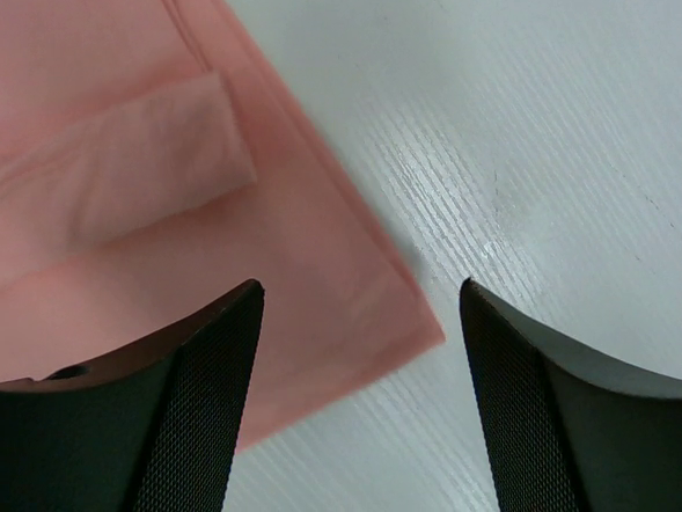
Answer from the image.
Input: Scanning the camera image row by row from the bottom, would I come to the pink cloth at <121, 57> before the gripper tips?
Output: No
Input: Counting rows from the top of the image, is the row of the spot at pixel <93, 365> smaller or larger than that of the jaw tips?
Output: Larger
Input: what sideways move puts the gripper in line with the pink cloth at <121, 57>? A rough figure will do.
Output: Left: 84 mm
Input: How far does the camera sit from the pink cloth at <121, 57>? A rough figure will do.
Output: 156 mm
